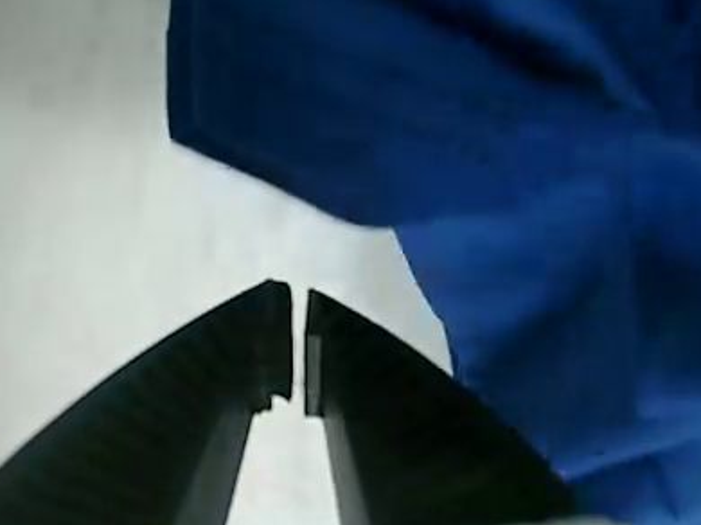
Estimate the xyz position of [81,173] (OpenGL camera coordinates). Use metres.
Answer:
(-0.053, 0.018, -0.158)

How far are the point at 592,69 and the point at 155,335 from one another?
105 mm

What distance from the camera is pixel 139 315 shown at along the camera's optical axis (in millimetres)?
175

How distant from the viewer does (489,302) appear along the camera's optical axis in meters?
0.158

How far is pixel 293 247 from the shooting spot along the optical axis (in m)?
0.165

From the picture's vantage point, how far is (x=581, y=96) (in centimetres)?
13.9

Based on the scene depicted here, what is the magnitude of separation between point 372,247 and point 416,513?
0.084m

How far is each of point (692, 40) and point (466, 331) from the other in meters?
0.067

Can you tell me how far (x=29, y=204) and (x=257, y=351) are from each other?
0.228 ft

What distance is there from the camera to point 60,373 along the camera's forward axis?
18.3 centimetres

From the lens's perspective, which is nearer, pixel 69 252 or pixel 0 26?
pixel 0 26

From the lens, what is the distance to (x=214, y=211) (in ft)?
0.530

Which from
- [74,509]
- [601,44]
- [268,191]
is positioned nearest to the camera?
[74,509]

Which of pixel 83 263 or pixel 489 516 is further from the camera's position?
pixel 83 263

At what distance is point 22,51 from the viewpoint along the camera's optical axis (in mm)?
145

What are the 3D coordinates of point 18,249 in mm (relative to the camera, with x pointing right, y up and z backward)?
(-69, 3, -167)

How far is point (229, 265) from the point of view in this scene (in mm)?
168

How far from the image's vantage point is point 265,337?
0.123 metres

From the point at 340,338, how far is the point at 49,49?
7.7 cm

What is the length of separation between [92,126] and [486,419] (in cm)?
9.5

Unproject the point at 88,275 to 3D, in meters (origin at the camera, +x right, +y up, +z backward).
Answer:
(-0.055, -0.003, -0.170)

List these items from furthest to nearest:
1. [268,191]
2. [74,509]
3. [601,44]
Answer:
1. [268,191]
2. [601,44]
3. [74,509]
